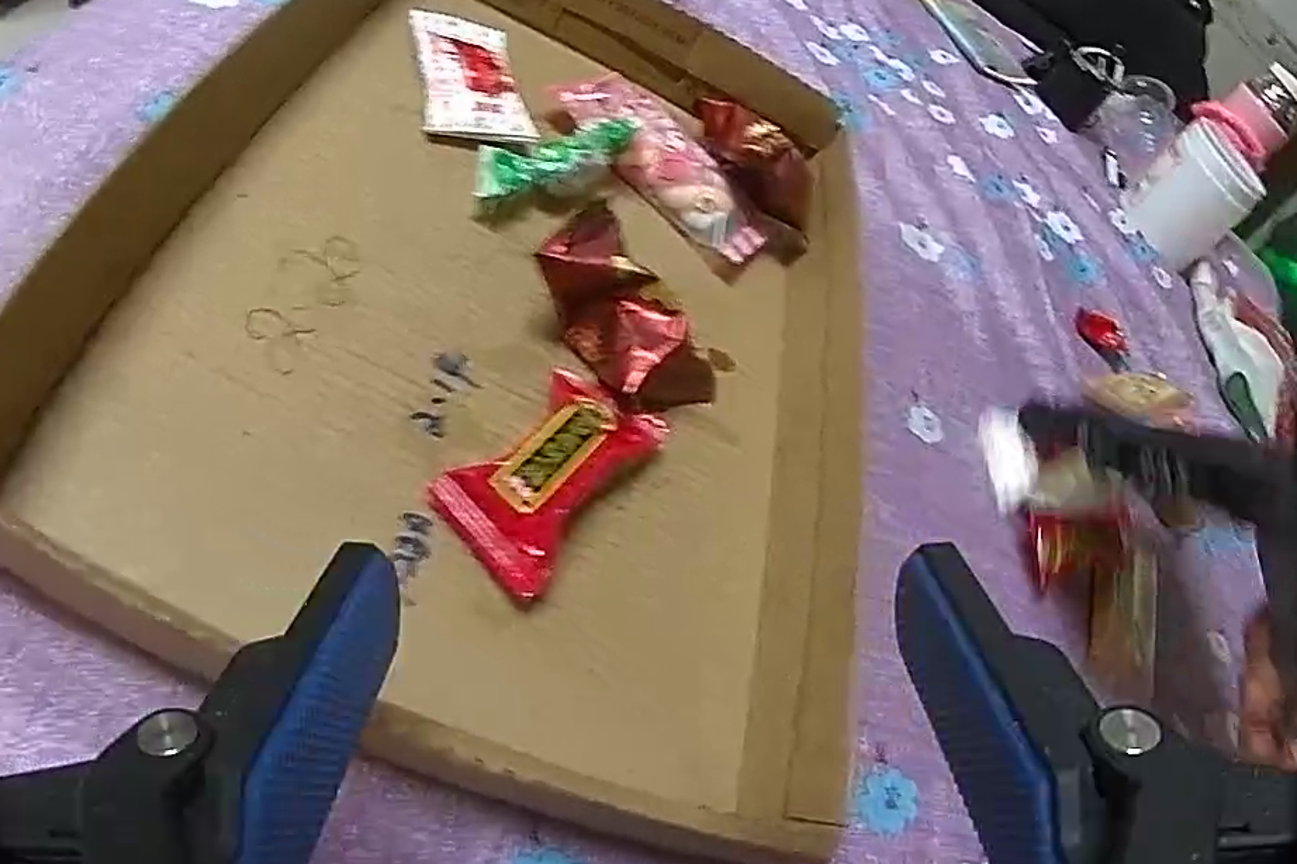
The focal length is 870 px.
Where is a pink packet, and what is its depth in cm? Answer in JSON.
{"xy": [659, 163], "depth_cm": 31.4}
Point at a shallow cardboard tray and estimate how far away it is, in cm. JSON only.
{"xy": [190, 404], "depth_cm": 18.8}
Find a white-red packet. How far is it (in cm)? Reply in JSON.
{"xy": [471, 100], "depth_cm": 28.8}
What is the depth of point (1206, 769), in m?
0.06
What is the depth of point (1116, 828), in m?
0.06
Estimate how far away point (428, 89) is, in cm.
29.0
